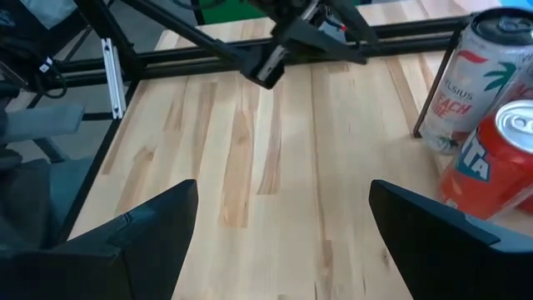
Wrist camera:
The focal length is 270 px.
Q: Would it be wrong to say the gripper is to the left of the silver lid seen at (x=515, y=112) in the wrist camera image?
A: no
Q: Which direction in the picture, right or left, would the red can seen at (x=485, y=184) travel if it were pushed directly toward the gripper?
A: left
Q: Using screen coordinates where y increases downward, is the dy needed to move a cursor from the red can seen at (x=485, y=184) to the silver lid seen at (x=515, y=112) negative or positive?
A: negative
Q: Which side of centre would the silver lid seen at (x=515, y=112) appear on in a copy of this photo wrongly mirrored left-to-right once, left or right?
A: left
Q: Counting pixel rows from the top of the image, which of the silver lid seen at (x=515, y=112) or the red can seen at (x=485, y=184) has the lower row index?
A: the silver lid
